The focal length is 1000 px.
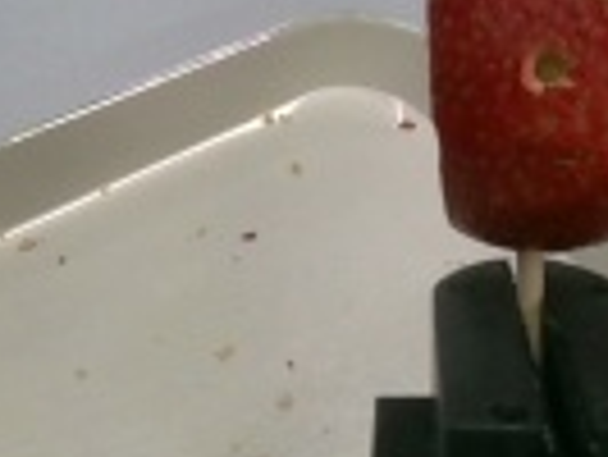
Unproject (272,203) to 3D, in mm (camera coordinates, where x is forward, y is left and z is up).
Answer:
(227, 7, 5)

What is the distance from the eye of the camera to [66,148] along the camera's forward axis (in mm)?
215

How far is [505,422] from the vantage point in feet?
0.251

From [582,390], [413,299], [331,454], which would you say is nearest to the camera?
[582,390]

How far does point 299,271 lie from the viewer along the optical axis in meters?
0.216

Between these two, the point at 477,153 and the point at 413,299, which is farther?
the point at 413,299

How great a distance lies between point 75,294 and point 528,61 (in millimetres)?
143

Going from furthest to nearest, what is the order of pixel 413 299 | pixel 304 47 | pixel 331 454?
pixel 304 47 > pixel 413 299 > pixel 331 454

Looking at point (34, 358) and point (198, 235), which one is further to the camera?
point (198, 235)

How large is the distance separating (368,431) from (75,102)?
0.349 feet

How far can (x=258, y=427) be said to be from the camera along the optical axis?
0.632 feet

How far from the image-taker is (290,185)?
23.1 cm

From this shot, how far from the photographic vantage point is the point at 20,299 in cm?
20.4

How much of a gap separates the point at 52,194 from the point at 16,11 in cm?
6.4

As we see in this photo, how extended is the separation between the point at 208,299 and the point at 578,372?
0.440ft

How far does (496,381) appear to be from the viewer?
8.2cm

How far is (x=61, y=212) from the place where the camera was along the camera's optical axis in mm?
218

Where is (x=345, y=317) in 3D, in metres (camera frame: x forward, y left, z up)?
(0.210, -0.009, -0.019)

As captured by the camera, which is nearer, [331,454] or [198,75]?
[331,454]

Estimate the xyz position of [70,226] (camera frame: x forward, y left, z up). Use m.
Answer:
(0.217, 0.048, 0.000)

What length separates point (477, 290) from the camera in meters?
0.097

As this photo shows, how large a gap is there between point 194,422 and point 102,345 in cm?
2.5
